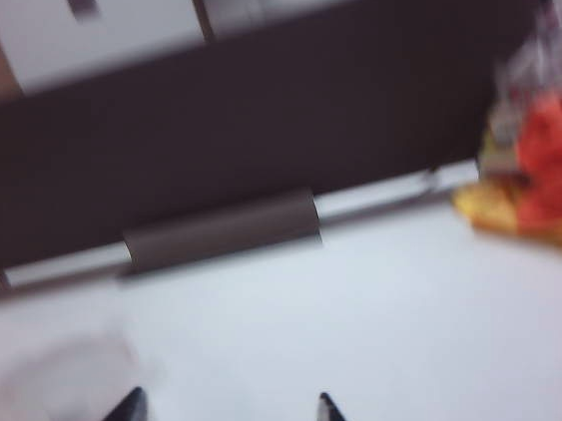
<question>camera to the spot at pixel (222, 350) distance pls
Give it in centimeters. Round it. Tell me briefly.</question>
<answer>Seen from the camera, the spot at pixel (222, 350) lies at a depth of 53 cm.</answer>
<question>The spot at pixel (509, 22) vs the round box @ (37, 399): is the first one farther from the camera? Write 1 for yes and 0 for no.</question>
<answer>1</answer>
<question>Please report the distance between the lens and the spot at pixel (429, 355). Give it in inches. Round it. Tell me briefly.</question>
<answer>Measured from the camera, the spot at pixel (429, 355) is 17 in away.</answer>
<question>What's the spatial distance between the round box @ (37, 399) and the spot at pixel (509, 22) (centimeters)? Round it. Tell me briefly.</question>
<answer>The 3D distance between the round box @ (37, 399) and the spot at pixel (509, 22) comes to 82 cm.</answer>
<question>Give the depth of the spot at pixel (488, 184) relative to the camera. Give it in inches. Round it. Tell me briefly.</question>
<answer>From the lens, the spot at pixel (488, 184) is about 28 in away.</answer>
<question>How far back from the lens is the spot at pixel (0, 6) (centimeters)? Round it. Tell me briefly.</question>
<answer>The spot at pixel (0, 6) is at a depth of 200 cm.</answer>
